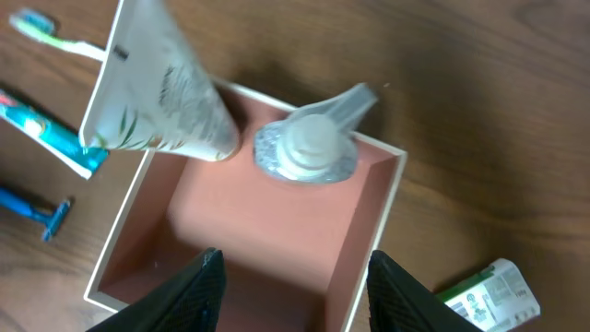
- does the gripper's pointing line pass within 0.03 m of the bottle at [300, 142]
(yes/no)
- yes
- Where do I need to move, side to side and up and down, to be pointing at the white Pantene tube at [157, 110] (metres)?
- 0.068 m left, 0.034 m up
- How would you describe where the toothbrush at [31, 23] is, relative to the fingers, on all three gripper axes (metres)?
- 0.281 m left, 0.077 m up, 0.278 m forward
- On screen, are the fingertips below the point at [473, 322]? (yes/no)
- no
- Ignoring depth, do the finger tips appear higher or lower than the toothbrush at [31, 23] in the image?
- lower
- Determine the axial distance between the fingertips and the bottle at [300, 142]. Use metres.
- 0.074 m
